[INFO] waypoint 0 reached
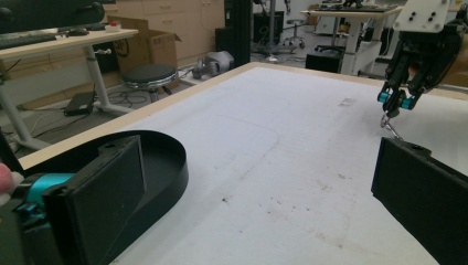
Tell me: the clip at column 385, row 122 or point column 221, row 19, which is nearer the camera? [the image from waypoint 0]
clip at column 385, row 122

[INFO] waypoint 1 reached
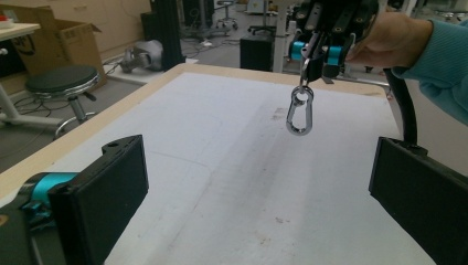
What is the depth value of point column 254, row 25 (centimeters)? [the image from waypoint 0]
367.9

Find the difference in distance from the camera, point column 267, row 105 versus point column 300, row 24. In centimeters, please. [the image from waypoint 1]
26.9

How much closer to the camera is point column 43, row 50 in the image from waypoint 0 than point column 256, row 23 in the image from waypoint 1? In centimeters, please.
317.8

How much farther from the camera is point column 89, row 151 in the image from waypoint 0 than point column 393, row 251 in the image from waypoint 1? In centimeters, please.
7.0

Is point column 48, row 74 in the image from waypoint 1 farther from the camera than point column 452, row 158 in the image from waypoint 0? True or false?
True.

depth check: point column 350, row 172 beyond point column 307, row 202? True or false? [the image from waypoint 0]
True.

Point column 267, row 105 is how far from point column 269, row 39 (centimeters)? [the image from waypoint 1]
186.2

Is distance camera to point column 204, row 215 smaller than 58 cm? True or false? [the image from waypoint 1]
True.

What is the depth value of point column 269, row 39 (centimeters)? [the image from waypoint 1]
216.9

